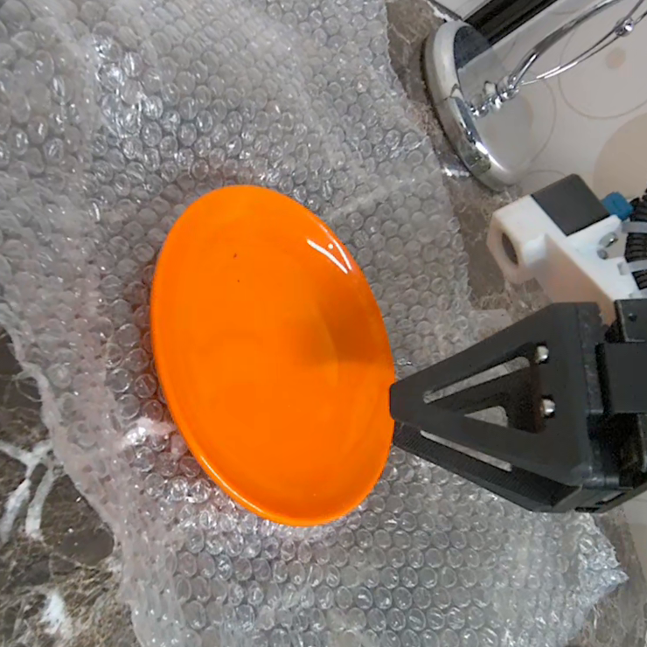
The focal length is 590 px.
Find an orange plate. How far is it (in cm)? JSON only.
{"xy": [268, 362], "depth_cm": 28.3}
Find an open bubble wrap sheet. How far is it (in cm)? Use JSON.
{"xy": [142, 97], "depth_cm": 27.8}
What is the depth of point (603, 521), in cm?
49.9
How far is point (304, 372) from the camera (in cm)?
29.6
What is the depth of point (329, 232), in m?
0.316
